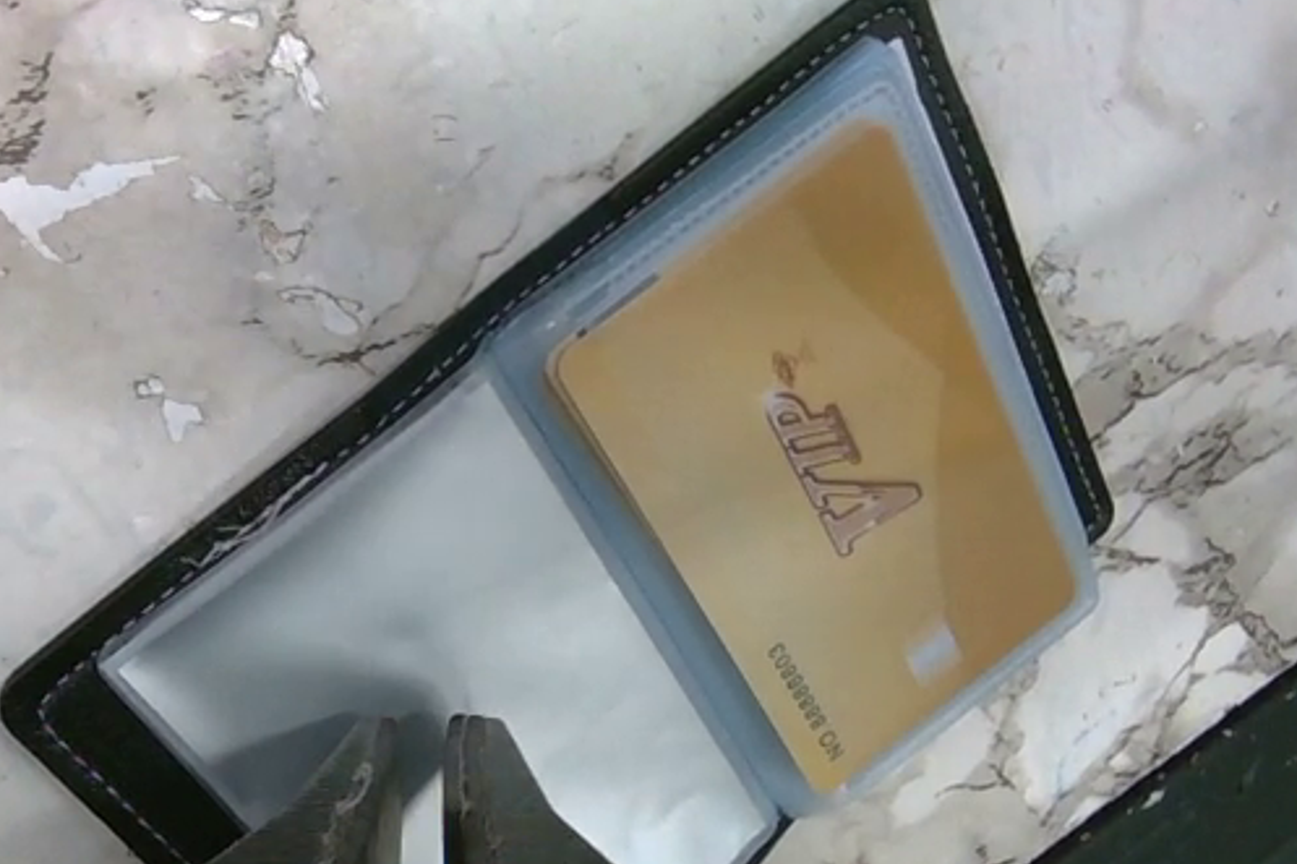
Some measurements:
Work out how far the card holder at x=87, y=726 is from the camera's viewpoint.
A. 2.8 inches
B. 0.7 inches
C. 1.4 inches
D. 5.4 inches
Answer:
D. 5.4 inches
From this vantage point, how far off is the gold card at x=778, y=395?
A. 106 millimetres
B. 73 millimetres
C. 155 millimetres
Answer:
C. 155 millimetres
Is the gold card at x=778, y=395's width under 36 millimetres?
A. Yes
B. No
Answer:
B. No
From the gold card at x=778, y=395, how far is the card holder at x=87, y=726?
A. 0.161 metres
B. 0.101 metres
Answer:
B. 0.101 metres
